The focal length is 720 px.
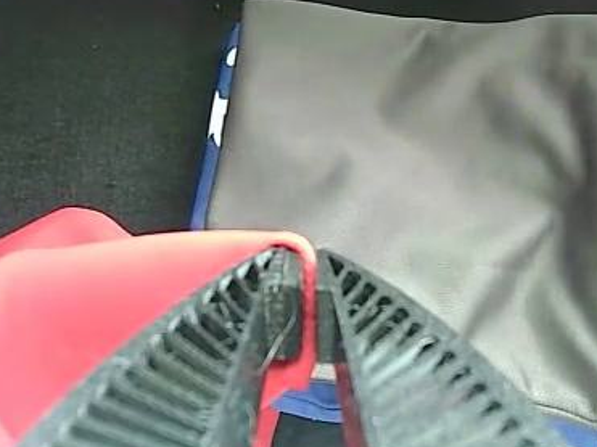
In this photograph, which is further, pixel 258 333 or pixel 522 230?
pixel 522 230

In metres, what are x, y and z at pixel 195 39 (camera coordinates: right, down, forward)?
(-0.048, -0.086, 0.335)

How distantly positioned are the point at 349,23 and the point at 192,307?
0.22 metres

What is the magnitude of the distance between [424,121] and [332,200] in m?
0.06

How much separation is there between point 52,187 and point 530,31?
0.21 metres

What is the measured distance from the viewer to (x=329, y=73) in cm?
29.8

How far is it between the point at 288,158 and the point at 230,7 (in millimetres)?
103

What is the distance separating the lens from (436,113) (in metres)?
0.30

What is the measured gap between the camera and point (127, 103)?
32.4cm

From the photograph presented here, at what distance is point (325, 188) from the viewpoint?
0.27 meters

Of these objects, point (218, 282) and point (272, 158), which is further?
point (272, 158)

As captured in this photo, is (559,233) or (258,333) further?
(559,233)

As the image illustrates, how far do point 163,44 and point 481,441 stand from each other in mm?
279

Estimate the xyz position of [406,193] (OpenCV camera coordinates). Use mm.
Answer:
(42, -11, 280)

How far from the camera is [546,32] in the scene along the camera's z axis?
1.001ft

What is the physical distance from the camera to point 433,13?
0.35m

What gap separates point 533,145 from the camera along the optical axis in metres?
0.29

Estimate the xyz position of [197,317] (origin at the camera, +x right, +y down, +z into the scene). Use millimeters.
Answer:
(-15, 14, 115)

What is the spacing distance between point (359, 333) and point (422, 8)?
27.8 centimetres

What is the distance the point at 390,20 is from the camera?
31.3cm

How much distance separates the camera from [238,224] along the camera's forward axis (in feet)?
0.87
